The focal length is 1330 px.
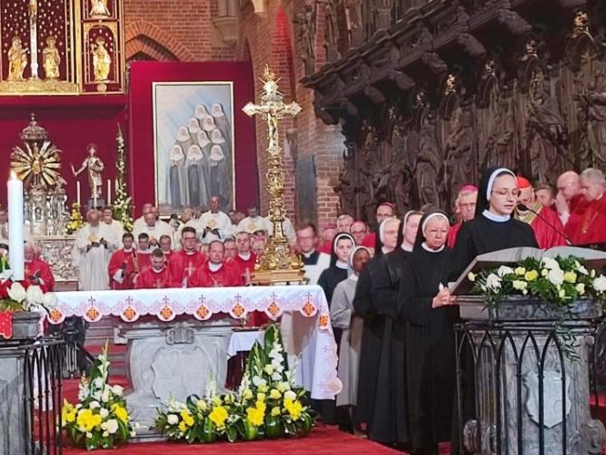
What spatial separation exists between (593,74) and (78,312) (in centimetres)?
481

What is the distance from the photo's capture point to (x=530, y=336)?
19.3 feet

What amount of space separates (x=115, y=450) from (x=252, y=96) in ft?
56.5

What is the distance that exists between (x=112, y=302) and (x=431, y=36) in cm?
625

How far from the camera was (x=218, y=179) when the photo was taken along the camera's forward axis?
2546cm

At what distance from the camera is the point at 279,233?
37.0ft

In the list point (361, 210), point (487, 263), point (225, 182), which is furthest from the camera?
point (225, 182)

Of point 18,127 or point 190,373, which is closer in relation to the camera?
point 190,373

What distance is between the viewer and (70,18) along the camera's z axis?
27.0 meters

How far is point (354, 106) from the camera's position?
714 inches

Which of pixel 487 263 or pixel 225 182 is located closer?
pixel 487 263

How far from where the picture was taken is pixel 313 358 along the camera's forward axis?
1065cm

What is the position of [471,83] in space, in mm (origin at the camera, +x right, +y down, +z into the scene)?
(1788, -1527, 14166)

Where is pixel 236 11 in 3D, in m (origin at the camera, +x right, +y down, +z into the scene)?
(-1.44, -4.67, 28.88)

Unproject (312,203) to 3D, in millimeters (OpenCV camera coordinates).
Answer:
(146, -380, 21407)

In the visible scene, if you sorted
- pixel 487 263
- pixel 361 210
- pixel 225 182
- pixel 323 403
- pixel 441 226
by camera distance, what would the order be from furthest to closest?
pixel 225 182
pixel 361 210
pixel 323 403
pixel 441 226
pixel 487 263

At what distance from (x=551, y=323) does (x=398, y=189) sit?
34.8 ft

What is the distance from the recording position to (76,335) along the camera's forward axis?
1524 centimetres

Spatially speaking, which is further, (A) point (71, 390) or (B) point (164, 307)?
(A) point (71, 390)

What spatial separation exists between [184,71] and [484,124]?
41.6ft

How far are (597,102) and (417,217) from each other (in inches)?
112

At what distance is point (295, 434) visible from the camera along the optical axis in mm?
9648

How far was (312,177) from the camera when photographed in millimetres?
21235
